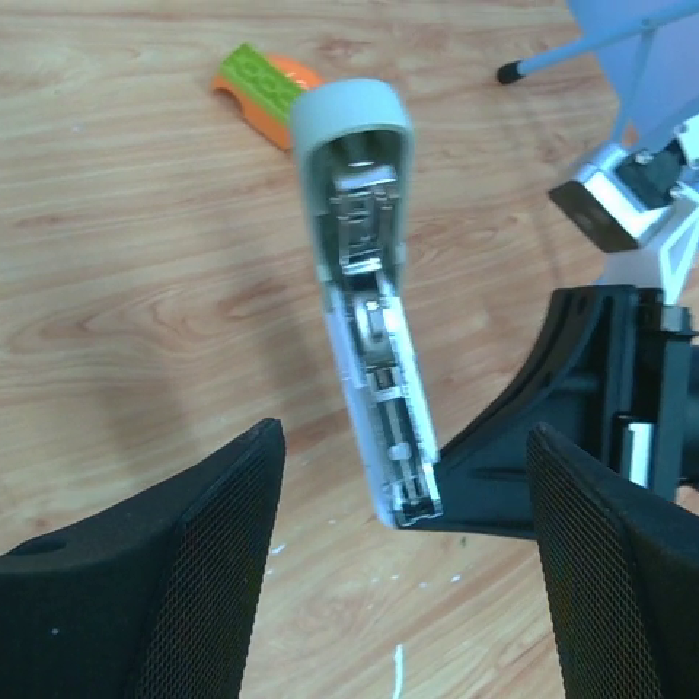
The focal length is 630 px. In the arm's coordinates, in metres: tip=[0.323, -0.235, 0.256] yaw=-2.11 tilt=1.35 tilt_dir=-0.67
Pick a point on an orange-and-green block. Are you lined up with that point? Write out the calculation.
Orange-and-green block: pixel (259, 79)
Where the gripper would land, going straight down: (190, 554)
Gap right in the picture: about -0.013 m, after correcting for the viewing angle (in raw pixels, the point is right of the landing spot)
Gap up in the picture: about 0.312 m
Picture right, in the arm's axes = (cos(yaw), sin(yaw)) = (cos(-2.11), sin(-2.11)) = (-0.513, -0.858)
Picture up, in the arm's axes = (-sin(yaw), cos(yaw)) = (0.858, -0.513)
Move = gap right * picture right + gap up * picture up = -0.013 * (-0.513, -0.858) + 0.312 * (0.858, -0.513) = (0.274, -0.149) m
Target = tip + move = (0.323, -0.235) + (0.274, -0.149) = (0.597, -0.384) m
Distance to move = sqrt(0.274^2 + (-0.149)^2) = 0.312 m
Lined up (within 0.02 m)? 0.312 >= 0.02, so no
